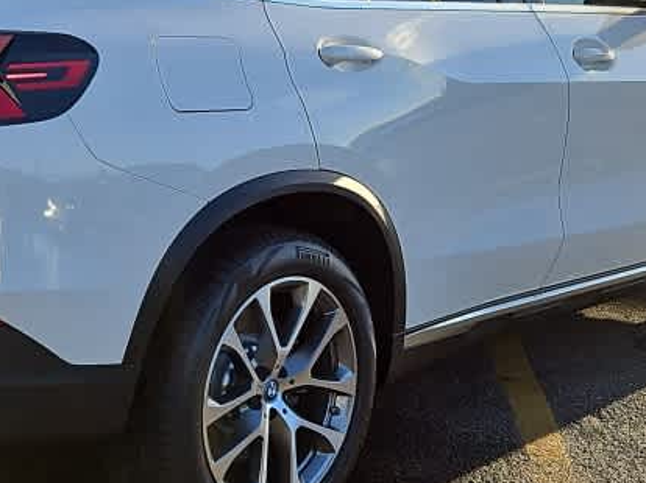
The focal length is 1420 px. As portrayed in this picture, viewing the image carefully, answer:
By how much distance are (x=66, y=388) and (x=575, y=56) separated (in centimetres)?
196

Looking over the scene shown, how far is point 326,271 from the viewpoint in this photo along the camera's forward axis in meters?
3.44

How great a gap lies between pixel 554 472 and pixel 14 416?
5.61ft

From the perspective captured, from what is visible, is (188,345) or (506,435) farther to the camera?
(506,435)

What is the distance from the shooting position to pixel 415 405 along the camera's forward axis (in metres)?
4.56

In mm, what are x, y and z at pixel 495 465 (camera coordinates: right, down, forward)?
(472, 618, 4088)

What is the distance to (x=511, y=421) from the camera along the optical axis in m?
4.45

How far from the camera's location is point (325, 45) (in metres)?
3.39

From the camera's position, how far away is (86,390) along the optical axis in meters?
2.97

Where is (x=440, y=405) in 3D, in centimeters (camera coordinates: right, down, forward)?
(36, 51, 457)

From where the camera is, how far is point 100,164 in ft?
9.37

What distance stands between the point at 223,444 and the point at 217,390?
15 centimetres

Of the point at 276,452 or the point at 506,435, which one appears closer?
the point at 276,452

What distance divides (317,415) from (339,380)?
0.10 metres

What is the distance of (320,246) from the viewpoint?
3435mm

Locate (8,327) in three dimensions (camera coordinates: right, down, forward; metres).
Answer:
(-0.63, 0.18, 2.84)

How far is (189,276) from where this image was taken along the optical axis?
319 cm

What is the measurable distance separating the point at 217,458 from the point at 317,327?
42 cm

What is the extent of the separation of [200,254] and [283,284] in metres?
0.25

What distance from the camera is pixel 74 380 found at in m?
2.95
